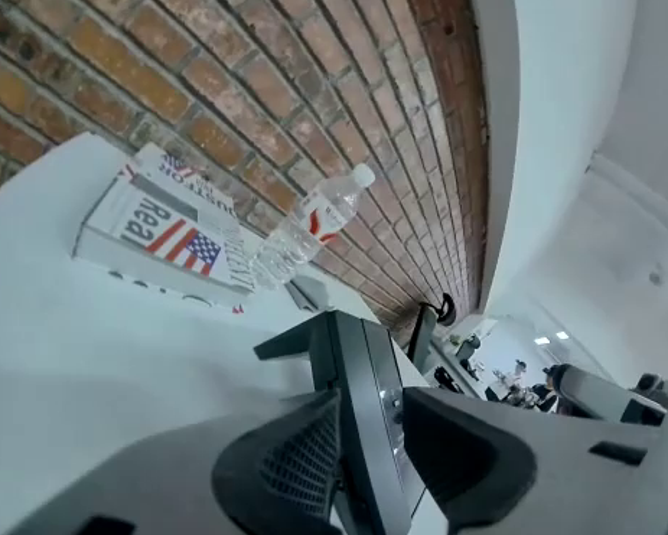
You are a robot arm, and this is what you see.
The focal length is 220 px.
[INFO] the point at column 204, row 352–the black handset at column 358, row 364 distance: 12.8 cm.
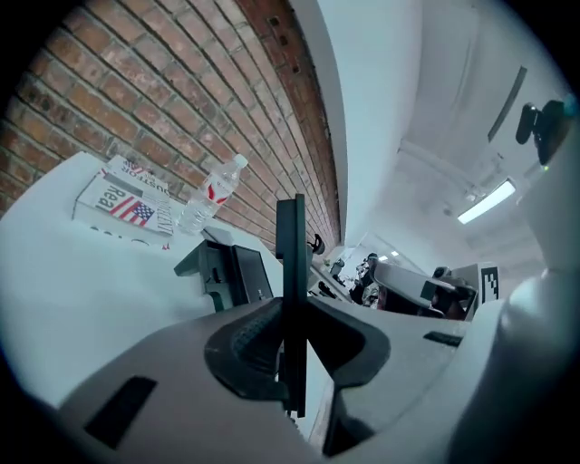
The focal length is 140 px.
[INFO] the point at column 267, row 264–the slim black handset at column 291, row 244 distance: 49.5 cm.
